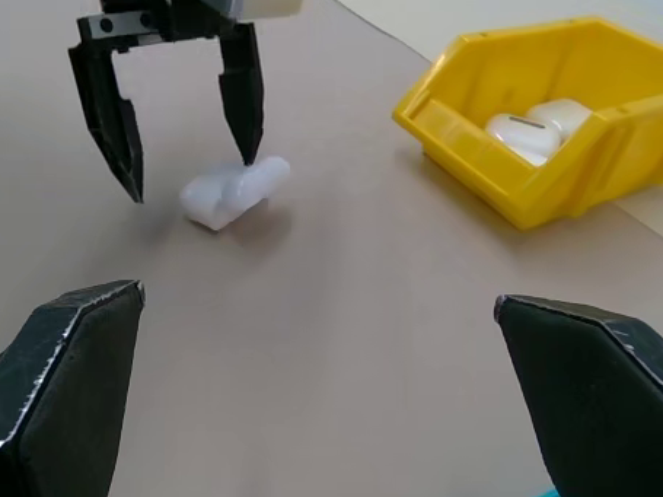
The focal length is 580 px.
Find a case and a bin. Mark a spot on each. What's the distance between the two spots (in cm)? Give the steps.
Case: at (238, 191), depth ≈ 29.1 cm
Bin: at (611, 94), depth ≈ 39.3 cm
Difference across the image ≈ 26.3 cm
Depth difference = 39.3 - 29.1 = 10.2 cm
Straight-line distance = sqrt(difference across the image^2 + depth difference^2) = sqrt(26.3^2 + 10.2^2) = 28.2 cm
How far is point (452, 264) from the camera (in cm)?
29.8
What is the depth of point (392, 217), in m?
0.323
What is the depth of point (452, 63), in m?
0.351
